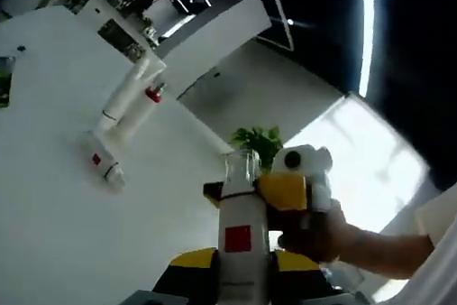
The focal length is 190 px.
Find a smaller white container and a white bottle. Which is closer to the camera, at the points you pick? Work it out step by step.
Smaller white container: at (107, 165), depth ~ 24.5 cm
White bottle: at (240, 244), depth ~ 9.7 cm
Depths: 9.7 < 24.5
Closer to the camera: white bottle
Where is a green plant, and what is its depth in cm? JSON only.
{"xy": [258, 143], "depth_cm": 112.7}
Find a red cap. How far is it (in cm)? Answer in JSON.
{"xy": [155, 93], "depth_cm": 34.2}
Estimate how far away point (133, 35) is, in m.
1.701
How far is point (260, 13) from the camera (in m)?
2.286
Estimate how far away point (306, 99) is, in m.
2.740
